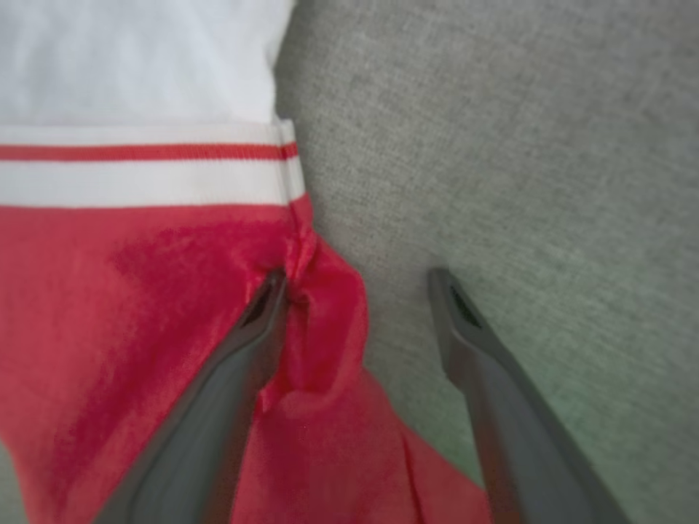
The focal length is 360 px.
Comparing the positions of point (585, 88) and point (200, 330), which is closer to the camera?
point (585, 88)

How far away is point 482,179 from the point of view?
8.4 cm

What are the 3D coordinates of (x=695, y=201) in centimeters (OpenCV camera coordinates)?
(8.0, -1.4, 7.8)

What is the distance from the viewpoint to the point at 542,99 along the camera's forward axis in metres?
0.080

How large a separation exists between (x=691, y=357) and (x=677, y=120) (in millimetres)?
57

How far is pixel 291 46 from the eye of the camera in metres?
0.087

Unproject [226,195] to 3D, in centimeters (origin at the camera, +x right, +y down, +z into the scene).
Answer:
(-3.3, -1.8, 9.5)

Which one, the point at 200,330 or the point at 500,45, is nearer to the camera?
the point at 500,45

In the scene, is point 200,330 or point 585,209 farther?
point 200,330

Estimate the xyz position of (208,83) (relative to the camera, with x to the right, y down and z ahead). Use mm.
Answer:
(-36, -46, 90)

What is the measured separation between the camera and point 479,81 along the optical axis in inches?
3.19

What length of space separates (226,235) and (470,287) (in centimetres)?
6.6

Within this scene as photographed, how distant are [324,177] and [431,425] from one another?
72 millimetres

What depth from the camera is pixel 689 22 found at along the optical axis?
0.240 ft

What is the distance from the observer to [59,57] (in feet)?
0.315

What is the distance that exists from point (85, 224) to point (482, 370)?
114 mm

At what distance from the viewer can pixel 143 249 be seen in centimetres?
10.2

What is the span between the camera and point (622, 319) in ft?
0.274

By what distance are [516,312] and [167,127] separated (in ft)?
0.339

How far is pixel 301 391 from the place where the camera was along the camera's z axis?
0.098 meters

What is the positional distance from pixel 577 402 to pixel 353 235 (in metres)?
0.071
